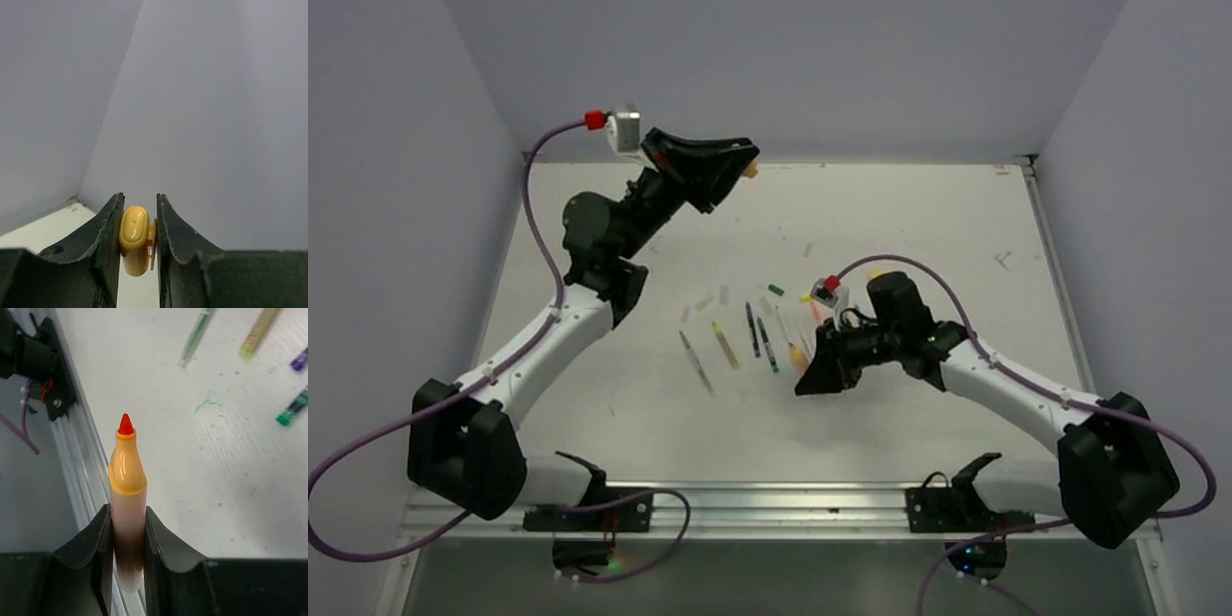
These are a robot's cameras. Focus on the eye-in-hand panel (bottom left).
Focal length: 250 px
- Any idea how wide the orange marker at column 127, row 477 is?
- About 14 mm across.
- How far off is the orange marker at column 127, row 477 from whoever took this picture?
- Roughly 92 mm.
